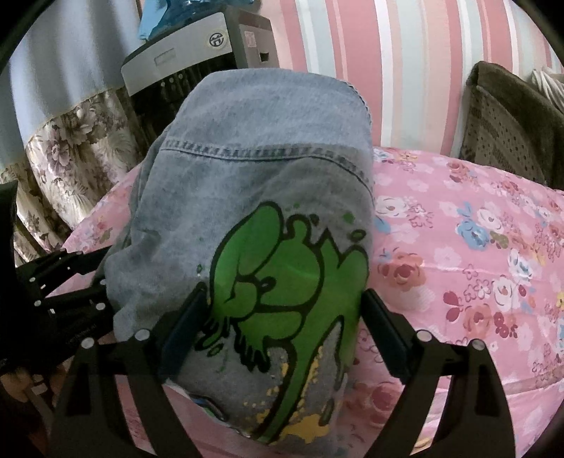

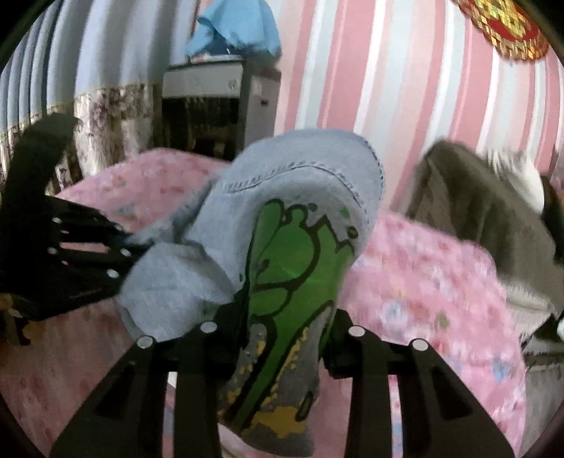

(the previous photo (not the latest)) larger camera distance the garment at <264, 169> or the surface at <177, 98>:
the surface at <177, 98>
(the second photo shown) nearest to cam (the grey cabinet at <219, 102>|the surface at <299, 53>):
the grey cabinet at <219, 102>
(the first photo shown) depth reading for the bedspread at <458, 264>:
5.1 inches
